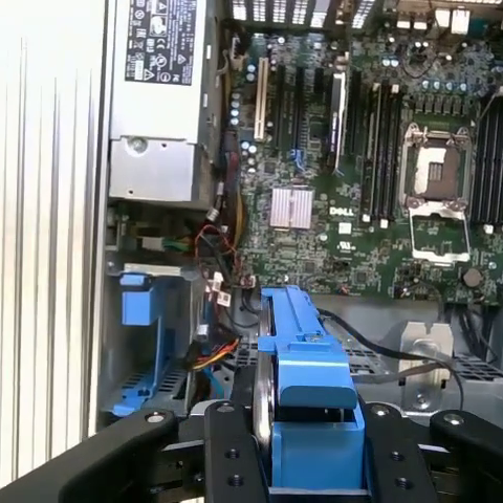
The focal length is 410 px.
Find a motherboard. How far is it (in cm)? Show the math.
Position in the image: (379, 140)
Endpoints: (369, 295), (379, 27)
Size in pixels = √((379 - 369)² + (295 - 27)²) = 268 px
Actual size ≈ 29.3 cm
Distance from the camera = focal length · actual size / size in pixels = 410 · 29.3 / 268 = 44.8 cm
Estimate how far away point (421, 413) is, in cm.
38.2
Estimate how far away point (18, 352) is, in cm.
48.8
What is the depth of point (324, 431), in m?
0.094
